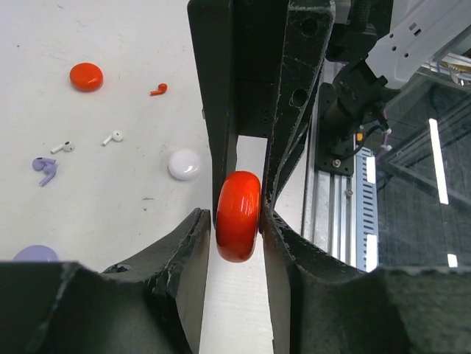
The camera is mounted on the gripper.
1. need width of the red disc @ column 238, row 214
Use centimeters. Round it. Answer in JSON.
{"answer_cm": 2}
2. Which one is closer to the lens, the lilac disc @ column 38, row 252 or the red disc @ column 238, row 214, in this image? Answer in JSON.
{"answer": "red disc"}
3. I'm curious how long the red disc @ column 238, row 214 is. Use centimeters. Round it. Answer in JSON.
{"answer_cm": 5}
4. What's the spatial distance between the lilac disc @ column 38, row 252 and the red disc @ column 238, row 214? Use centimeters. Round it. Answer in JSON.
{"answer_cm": 32}
